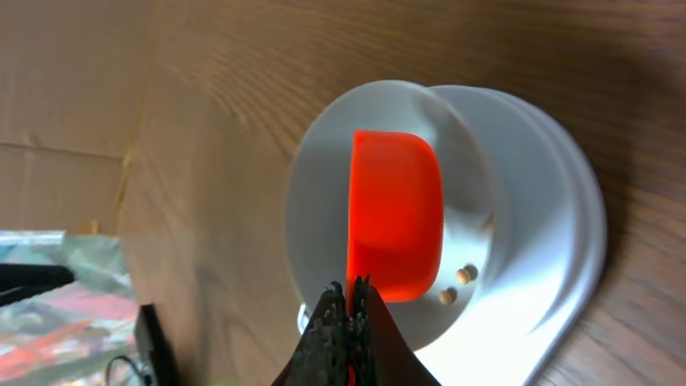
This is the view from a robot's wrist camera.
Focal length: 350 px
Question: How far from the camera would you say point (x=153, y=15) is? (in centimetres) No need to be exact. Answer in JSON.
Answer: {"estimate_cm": 73}

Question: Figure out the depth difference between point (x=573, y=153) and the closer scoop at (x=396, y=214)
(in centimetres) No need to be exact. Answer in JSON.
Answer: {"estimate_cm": 4}

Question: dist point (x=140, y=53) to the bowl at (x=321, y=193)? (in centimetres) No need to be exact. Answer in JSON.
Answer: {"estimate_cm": 74}

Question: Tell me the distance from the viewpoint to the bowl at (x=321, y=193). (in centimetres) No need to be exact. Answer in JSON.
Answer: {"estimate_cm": 21}

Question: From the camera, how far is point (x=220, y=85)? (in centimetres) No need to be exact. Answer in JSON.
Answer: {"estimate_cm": 48}

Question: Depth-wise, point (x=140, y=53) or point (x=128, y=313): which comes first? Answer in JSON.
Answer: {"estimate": "point (x=140, y=53)"}

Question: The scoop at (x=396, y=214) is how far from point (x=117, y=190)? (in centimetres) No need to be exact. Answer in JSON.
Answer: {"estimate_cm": 93}

